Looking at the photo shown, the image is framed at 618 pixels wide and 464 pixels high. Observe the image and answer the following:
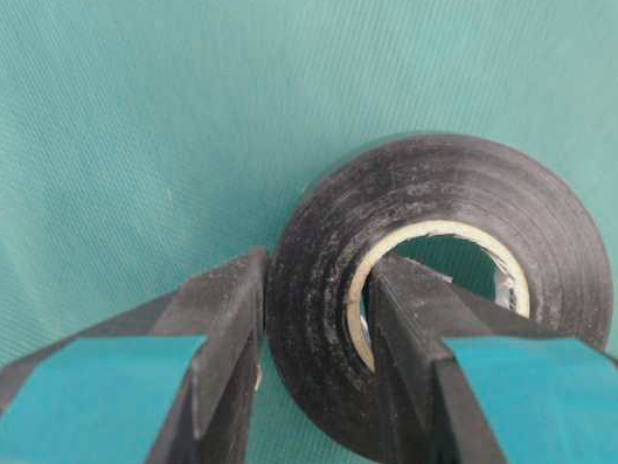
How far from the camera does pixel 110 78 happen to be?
17.8cm

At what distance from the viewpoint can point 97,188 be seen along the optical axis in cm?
18.0

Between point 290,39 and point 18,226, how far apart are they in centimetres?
8.0

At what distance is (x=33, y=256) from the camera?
0.592 feet

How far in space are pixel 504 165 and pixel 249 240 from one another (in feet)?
0.229

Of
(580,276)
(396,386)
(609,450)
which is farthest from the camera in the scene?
(580,276)

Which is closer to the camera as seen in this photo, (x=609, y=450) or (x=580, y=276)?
(x=609, y=450)

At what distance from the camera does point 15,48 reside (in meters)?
0.176

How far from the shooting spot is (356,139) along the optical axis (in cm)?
18.1

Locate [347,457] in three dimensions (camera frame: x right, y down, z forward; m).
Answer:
(0.010, 0.057, 0.186)

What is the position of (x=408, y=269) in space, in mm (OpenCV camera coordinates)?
(18, 7, 132)

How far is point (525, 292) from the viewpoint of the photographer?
0.136m

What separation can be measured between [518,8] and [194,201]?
90 millimetres

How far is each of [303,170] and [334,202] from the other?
0.046 m

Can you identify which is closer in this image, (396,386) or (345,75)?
(396,386)

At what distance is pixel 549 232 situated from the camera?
0.447 feet

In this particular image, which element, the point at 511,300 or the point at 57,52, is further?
the point at 57,52

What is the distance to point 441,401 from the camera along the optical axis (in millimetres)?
82

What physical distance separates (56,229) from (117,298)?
22 millimetres

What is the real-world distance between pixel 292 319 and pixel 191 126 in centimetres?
6.3

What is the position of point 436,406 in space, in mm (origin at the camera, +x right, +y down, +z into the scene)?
(14, 20, 84)

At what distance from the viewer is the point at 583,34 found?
0.590ft

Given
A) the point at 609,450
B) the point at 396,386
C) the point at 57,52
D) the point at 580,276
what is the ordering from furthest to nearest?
the point at 57,52 → the point at 580,276 → the point at 396,386 → the point at 609,450
